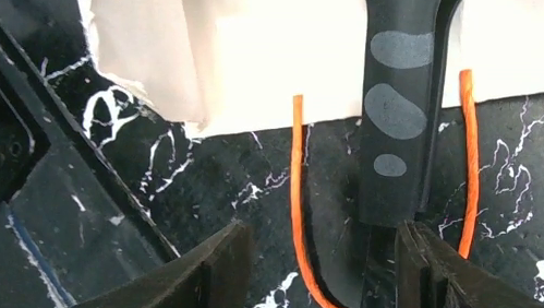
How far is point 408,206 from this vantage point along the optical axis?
6.47 inches

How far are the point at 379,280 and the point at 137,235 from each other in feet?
0.44

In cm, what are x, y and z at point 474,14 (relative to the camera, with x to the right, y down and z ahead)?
(8.1, -5.6, 18.0)

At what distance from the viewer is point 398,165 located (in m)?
0.16

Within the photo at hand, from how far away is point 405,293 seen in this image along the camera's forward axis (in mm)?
127

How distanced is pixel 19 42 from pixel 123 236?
131 millimetres

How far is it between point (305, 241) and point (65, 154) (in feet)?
0.50

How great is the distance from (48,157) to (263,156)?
0.454 ft

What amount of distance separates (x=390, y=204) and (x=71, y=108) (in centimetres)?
19.4

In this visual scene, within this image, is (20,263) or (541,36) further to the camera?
(20,263)

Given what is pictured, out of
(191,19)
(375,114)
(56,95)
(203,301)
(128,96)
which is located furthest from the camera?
(56,95)

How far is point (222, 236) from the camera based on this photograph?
13.0 cm

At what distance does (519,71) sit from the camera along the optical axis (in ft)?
0.56

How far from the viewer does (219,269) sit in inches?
4.35

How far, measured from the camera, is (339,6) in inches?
8.15

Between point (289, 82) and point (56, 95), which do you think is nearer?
point (289, 82)

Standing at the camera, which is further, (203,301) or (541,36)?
(541,36)

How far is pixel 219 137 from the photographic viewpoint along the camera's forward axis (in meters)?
0.24

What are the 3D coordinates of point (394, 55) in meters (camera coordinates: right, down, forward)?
(0.041, -0.033, 0.157)

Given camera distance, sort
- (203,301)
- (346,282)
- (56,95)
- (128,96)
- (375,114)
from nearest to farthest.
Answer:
1. (203,301)
2. (375,114)
3. (346,282)
4. (128,96)
5. (56,95)

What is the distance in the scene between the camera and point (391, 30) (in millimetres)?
156

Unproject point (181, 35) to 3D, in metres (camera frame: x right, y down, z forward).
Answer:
(-0.033, -0.044, 0.187)

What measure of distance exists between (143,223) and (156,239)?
0.01 meters
